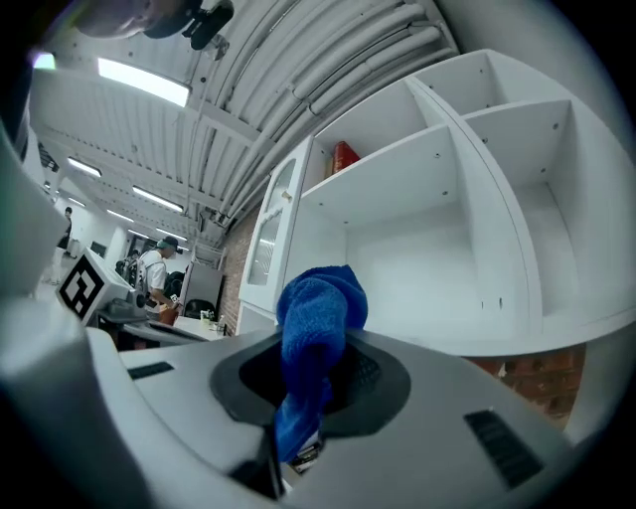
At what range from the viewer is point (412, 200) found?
351 millimetres

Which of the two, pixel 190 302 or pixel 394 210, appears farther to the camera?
pixel 190 302

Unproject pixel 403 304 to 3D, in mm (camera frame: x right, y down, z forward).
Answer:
(235, 145, 356)

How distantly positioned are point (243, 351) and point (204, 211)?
13.655 feet

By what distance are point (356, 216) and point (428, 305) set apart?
1.097ft

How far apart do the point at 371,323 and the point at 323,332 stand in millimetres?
411

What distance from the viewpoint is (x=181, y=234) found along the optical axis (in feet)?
11.705

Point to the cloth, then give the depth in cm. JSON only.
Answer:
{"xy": [314, 343], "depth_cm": 7.0}

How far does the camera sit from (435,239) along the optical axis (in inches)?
13.40

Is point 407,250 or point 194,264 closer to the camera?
point 407,250

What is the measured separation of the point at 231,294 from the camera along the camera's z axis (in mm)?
1745

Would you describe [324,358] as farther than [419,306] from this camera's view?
No

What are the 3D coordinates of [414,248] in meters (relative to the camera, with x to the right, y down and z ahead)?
(0.278, -0.007, 0.378)

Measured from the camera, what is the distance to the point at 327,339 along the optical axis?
0.231 ft

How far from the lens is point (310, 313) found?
0.256ft

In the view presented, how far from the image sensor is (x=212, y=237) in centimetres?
369.0

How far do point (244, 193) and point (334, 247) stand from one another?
1.909 metres

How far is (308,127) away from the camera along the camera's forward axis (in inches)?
41.08
